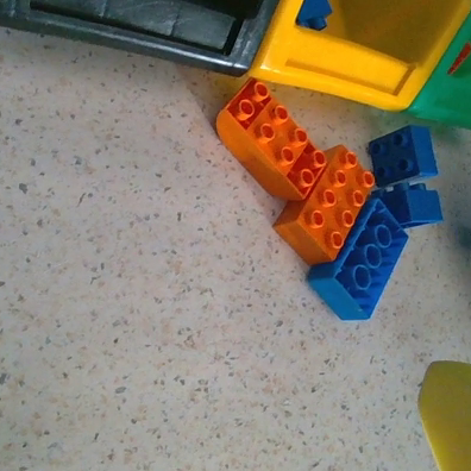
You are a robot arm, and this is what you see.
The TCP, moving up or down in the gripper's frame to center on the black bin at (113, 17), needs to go 5.9 centimeters up.
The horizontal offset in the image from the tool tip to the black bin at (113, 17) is 3.3 centimeters left.
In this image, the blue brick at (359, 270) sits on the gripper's right.
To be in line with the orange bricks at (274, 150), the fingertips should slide 4.2 centimeters right.
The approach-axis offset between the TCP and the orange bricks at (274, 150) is 16.0 centimeters.
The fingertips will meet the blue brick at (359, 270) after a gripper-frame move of 9.1 centimeters right, 6.8 centimeters down and 14.2 centimeters forward.
